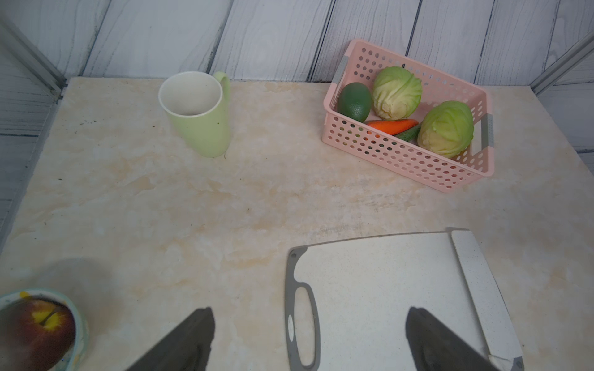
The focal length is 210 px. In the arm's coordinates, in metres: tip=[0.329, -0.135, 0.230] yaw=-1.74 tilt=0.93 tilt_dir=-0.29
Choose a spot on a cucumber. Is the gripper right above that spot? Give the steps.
Cucumber: at (415, 129)
Where the gripper would land: (279, 305)
Offset right in the picture ≈ 0.255 m
Offset up in the picture ≈ 0.292 m
Picture right, in the arm's axes = (cos(yaw), sin(yaw)) = (cos(-1.74), sin(-1.74)) = (-0.168, -0.986)
Picture up, in the arm's axes = (-sin(yaw), cos(yaw)) = (0.986, -0.168)
Move = offset right × picture right + offset up × picture up = 0.255 × (-0.168, -0.986) + 0.292 × (0.986, -0.168) = (0.245, -0.300) m
Goal = tip + move = (0.329, -0.135) + (0.245, -0.300) = (0.574, -0.435) m
Distance to move = √(0.245² + (-0.300)²) = 0.387 m
Lined up (within 0.02 m)? 0.387 ≥ 0.02, so no
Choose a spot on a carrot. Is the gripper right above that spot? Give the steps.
Carrot: at (393, 128)
Where the gripper would land: (279, 305)
Offset right in the picture ≈ 0.207 m
Offset up in the picture ≈ 0.289 m
Picture right, in the arm's axes = (cos(yaw), sin(yaw)) = (cos(-1.74), sin(-1.74)) = (-0.168, -0.986)
Picture up, in the arm's axes = (-sin(yaw), cos(yaw)) = (0.986, -0.168)
Move = offset right × picture right + offset up × picture up = 0.207 × (-0.168, -0.986) + 0.289 × (0.986, -0.168) = (0.250, -0.253) m
Goal = tip + move = (0.329, -0.135) + (0.250, -0.253) = (0.579, -0.388) m
Distance to move = √(0.250² + (-0.253)²) = 0.356 m
Lined up (within 0.02 m)? 0.356 ≥ 0.02, so no
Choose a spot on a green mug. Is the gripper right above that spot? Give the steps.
Green mug: at (192, 93)
Where the gripper would land: (279, 305)
Offset right in the picture ≈ -0.144 m
Offset up in the picture ≈ 0.267 m
Picture right, in the arm's axes = (cos(yaw), sin(yaw)) = (cos(-1.74), sin(-1.74)) = (-0.168, -0.986)
Picture up, in the arm's axes = (-sin(yaw), cos(yaw)) = (0.986, -0.168)
Move = offset right × picture right + offset up × picture up = -0.144 × (-0.168, -0.986) + 0.267 × (0.986, -0.168) = (0.287, 0.097) m
Goal = tip + move = (0.329, -0.135) + (0.287, 0.097) = (0.616, -0.038) m
Distance to move = √(0.287² + 0.097²) = 0.303 m
Lined up (within 0.02 m)? 0.303 ≥ 0.02, so no
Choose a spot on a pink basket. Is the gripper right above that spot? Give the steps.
Pink basket: at (442, 173)
Where the gripper would land: (279, 305)
Offset right in the picture ≈ 0.263 m
Offset up in the picture ≈ 0.186 m
Picture right, in the arm's axes = (cos(yaw), sin(yaw)) = (cos(-1.74), sin(-1.74)) = (-0.168, -0.986)
Picture up, in the arm's axes = (-sin(yaw), cos(yaw)) = (0.986, -0.168)
Move = offset right × picture right + offset up × picture up = 0.263 × (-0.168, -0.986) + 0.186 × (0.986, -0.168) = (0.139, -0.291) m
Goal = tip + move = (0.329, -0.135) + (0.139, -0.291) = (0.468, -0.426) m
Distance to move = √(0.139² + (-0.291)²) = 0.322 m
Lined up (within 0.02 m)? 0.322 ≥ 0.02, so no
